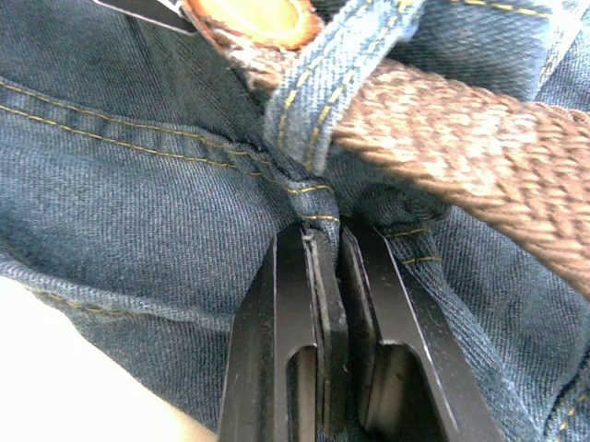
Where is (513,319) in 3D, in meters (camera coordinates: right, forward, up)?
(0.054, 0.089, -0.025)

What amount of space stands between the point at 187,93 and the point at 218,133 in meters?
0.014

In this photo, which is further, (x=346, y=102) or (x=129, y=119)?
(x=129, y=119)

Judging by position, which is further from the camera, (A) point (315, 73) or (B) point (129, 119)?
(B) point (129, 119)

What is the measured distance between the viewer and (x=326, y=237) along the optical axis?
0.078 meters

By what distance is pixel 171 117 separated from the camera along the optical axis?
0.102 m

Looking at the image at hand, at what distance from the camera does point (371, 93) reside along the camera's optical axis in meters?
0.062

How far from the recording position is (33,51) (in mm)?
103

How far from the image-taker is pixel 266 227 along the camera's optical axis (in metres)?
0.094

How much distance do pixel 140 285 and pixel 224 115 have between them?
0.049 meters

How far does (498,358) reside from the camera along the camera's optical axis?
0.080 m

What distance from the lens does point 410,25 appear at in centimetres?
6.5

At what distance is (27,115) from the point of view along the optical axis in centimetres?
9.9

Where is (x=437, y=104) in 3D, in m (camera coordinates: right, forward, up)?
(0.025, 0.063, 0.020)

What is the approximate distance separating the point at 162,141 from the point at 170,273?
0.038m

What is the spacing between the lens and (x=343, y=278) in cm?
7.4

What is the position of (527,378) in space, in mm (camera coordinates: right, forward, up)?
(56, 85, -38)

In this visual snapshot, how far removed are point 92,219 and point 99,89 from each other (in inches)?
1.56

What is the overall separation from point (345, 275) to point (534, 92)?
51 millimetres

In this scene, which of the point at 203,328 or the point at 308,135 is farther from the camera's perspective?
the point at 203,328

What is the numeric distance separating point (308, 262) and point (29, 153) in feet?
0.269
